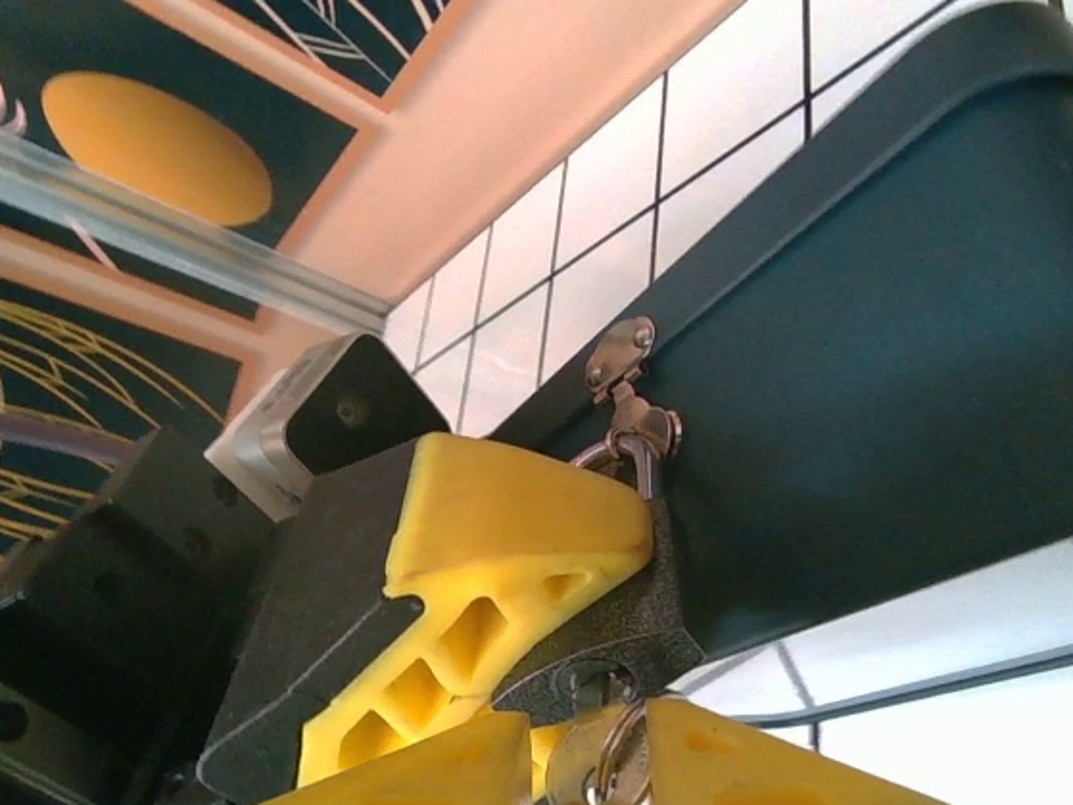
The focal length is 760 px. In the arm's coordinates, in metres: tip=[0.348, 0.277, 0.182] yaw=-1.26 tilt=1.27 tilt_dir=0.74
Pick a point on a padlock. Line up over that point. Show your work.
Padlock: pixel (624, 625)
Going straight down, the gripper lands at: (607, 754)
Gap right in the image ≈ 0.004 m
Gap up in the image ≈ 0.016 m
Image right, in the arm's axes = (cos(yaw), sin(yaw)) = (cos(-1.26), sin(-1.26)) = (0.306, -0.952)
Image up, in the arm's axes = (-sin(yaw), cos(yaw)) = (0.952, 0.306)
Move = gap right * image right + gap up * image up = 0.004 * (0.306, -0.952) + 0.016 * (0.952, 0.306) = (0.016, 0.001) m
New position = tip + move = (0.348, 0.277) + (0.016, 0.001) = (0.364, 0.278) m
Distance to move = sqrt(0.016^2 + 0.001^2) = 0.016 m
Lined up before the move (within 0.02 m)? 0.016 < 0.02, so yes
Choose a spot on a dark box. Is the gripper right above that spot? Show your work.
Dark box: pixel (908, 346)
Going straight down, the gripper lands at: (607, 754)
Gap right in the image ≈ 0.042 m
Gap up in the image ≈ 0.051 m
Image right, in the arm's axes = (cos(yaw), sin(yaw)) = (cos(-1.26), sin(-1.26)) = (0.306, -0.952)
Image up, in the arm's axes = (-sin(yaw), cos(yaw)) = (0.952, 0.306)
Move = gap right * image right + gap up * image up = 0.042 * (0.306, -0.952) + 0.051 * (0.952, 0.306) = (0.061, -0.024) m
New position = tip + move = (0.348, 0.277) + (0.061, -0.024) = (0.409, 0.253) m
Distance to move = sqrt(0.061^2 + (-0.024)^2) = 0.066 m
Lined up (within 0.02 m)? 0.066 >= 0.02, so no
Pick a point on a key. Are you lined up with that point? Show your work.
Key: pixel (597, 769)
Going straight down, the gripper lands at: (607, 754)
Gap right in the image ≈ -0.002 m
Gap up in the image ≈ -0.002 m
Image right, in the arm's axes = (cos(yaw), sin(yaw)) = (cos(-1.26), sin(-1.26)) = (0.306, -0.952)
Image up, in the arm's axes = (-sin(yaw), cos(yaw)) = (0.952, 0.306)
Move = gap right * image right + gap up * image up = -0.002 * (0.306, -0.952) + (-0.002) * (0.952, 0.306) = (-0.003, 0.001) m
New position = tip + move = (0.348, 0.277) + (-0.003, 0.001) = (0.345, 0.278) m
Distance to move = sqrt((-0.003)^2 + 0.001^2) = 0.003 m
Lined up (within 0.02 m)? 0.003 < 0.02, so yes
